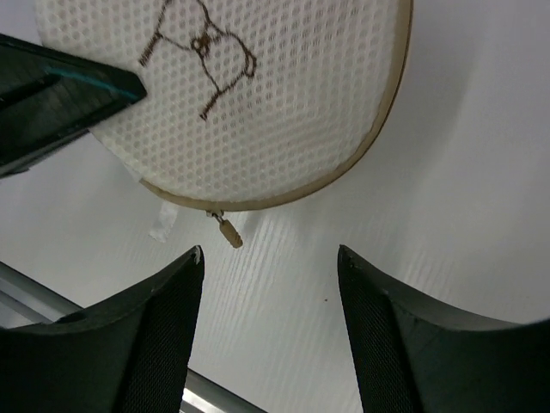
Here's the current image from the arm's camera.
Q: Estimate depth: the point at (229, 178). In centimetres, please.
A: 16.1 centimetres
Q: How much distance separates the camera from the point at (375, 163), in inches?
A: 8.9 inches
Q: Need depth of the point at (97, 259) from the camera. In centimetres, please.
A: 28.6 centimetres
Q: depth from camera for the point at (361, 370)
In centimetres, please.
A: 10.9 centimetres
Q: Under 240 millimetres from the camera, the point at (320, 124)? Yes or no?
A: yes
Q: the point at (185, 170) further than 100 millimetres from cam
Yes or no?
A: yes
